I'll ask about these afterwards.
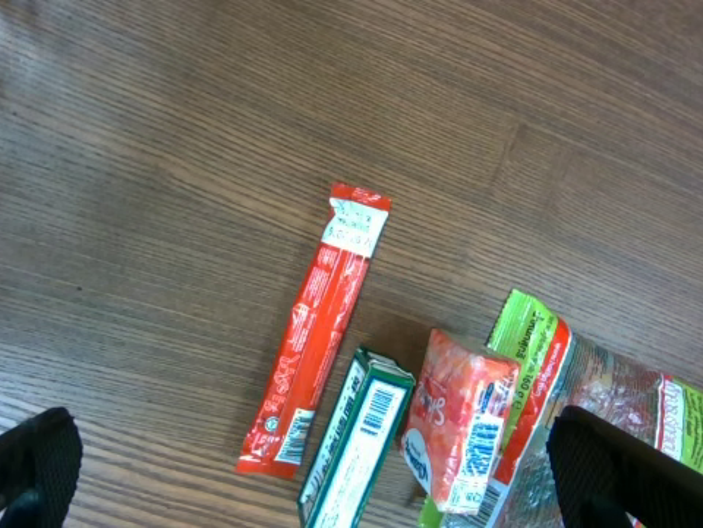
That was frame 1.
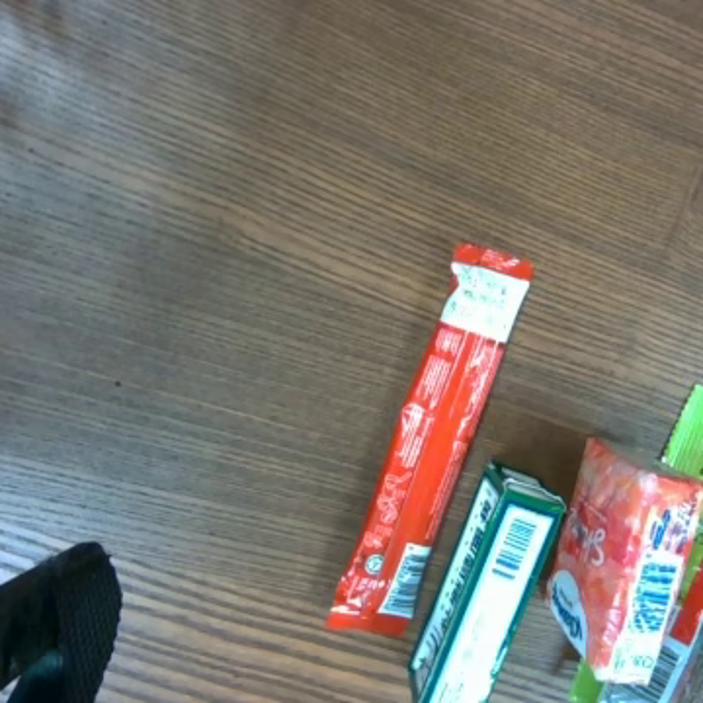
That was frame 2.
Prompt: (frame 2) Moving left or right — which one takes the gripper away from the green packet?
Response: left

